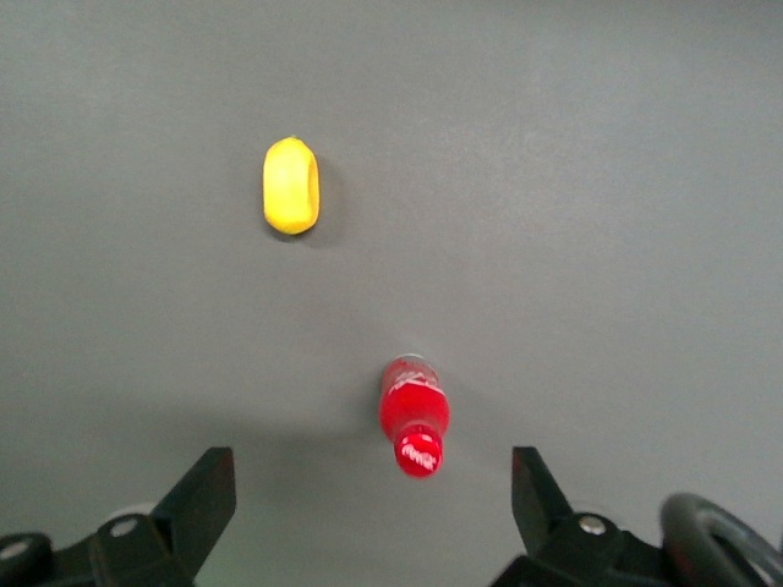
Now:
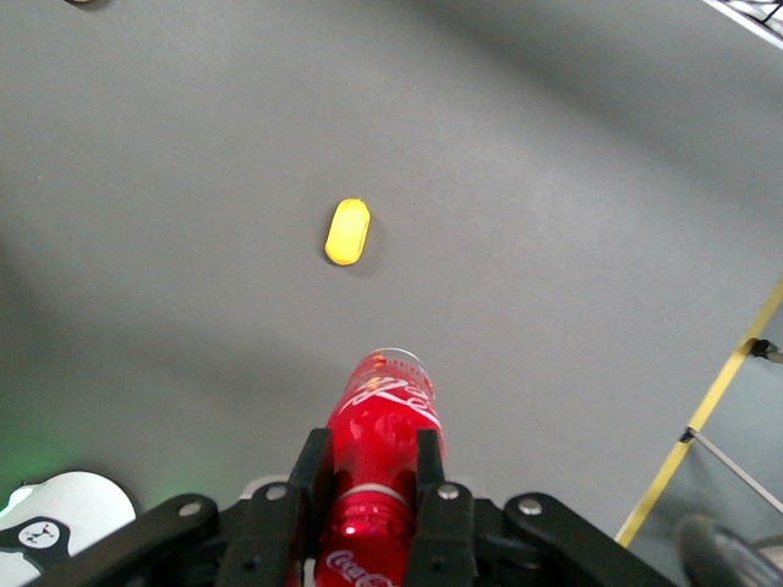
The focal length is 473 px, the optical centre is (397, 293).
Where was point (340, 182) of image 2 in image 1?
[267, 129]
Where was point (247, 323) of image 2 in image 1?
[196, 351]
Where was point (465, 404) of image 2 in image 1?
[519, 379]
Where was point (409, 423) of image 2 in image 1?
moved
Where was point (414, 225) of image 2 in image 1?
[380, 158]
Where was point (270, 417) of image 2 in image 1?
[262, 470]
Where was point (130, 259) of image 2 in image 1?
[20, 309]
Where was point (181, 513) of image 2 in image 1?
on the gripper
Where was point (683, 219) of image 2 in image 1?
[738, 48]
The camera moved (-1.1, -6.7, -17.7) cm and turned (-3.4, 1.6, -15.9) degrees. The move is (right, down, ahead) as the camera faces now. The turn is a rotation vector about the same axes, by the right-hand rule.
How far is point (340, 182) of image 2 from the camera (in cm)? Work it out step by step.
Match in image 1: (267, 129)
Lens distortion: small
Without the rotation = (267, 129) rotated by (3.4, -1.6, 15.9) degrees = (305, 63)
Shift in y = 63 − 182 = -119 px
Pixels from centre = 63 − 293 = -230 px
Depth = (focal length × move down − pixels from centre × move ahead) / shift = (473 × (-6.7) − (-230) × (-17.7)) / (-119) = (-3169.1 − 4071) / (-119) = -7240.1 / (-119) = 60.8 cm
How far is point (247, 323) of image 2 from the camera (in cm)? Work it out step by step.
Match in image 1: (196, 351)
Lens distortion: small
Without the rotation = (196, 351) rotated by (3.4, -1.6, 15.9) degrees = (176, 264)
Shift in x = 176 − 247 = -71 px
Pixels from centre = 176 − 397 = -221 px
Depth = (focal length × move right − pixels from centre × move ahead) / shift = (473 × (-1.1) − (-221) × (-17.7)) / (-71) = (-520.3 − 3911.7) / (-71) = -4432 / (-71) = 62.4 cm
